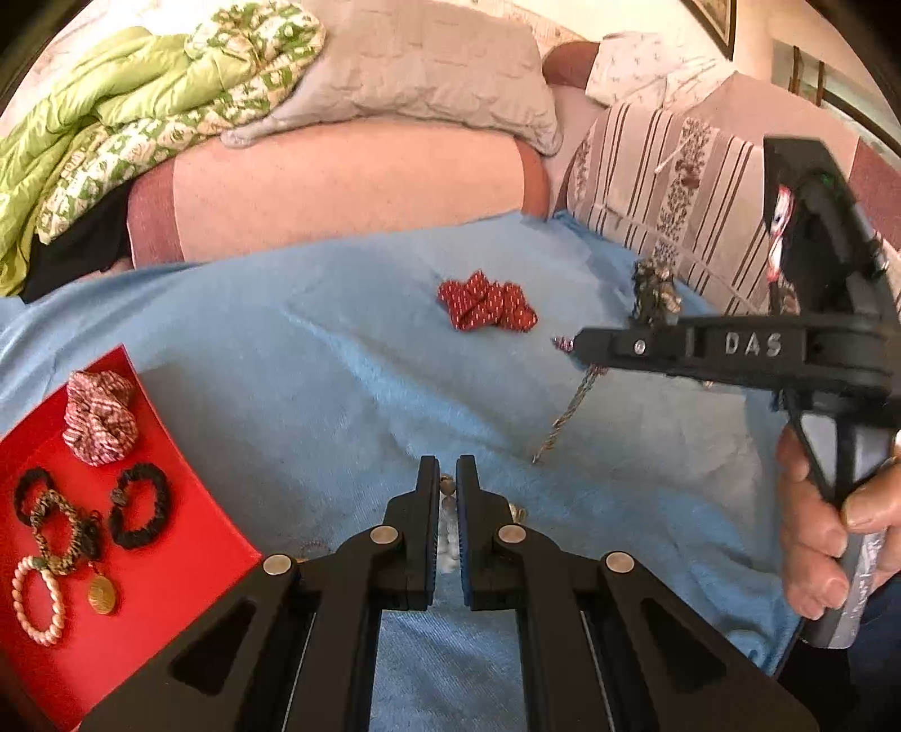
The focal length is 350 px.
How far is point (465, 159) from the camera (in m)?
0.54
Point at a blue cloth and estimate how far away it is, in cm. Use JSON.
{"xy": [304, 374], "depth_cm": 26.1}
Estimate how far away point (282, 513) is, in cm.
17.7
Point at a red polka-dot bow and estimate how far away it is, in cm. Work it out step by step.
Location: (477, 303)
Edges: (439, 300), (526, 301)
Apparent span = sqrt((526 - 439)^2 + (301 - 300)^2) = 87 px
Physical span ≈ 8.8 cm
Depth = focal length * physical span / apparent span = 350 * 8.8 / 87 = 35.4 cm
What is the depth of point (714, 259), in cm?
44.3
